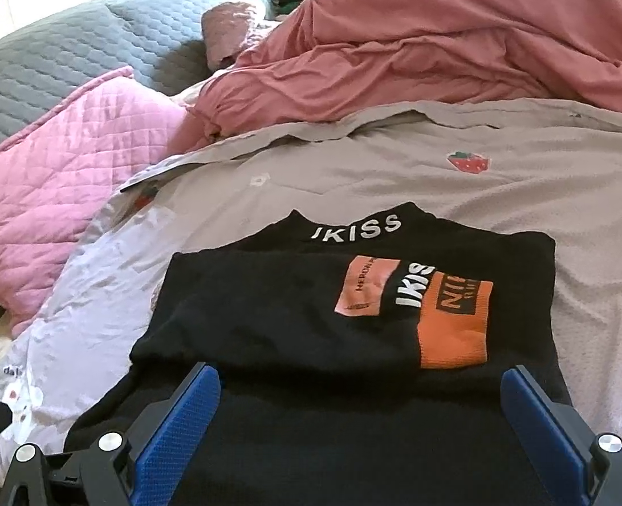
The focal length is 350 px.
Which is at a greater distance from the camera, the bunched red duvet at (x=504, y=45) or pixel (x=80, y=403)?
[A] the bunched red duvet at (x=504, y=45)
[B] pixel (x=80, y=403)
[A] the bunched red duvet at (x=504, y=45)
